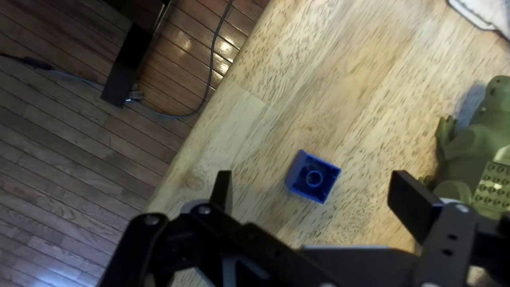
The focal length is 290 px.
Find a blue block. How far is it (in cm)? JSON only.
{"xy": [312, 175], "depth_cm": 23.5}
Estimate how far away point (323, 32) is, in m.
0.23
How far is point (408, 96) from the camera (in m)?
0.24
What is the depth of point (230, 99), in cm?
23.1
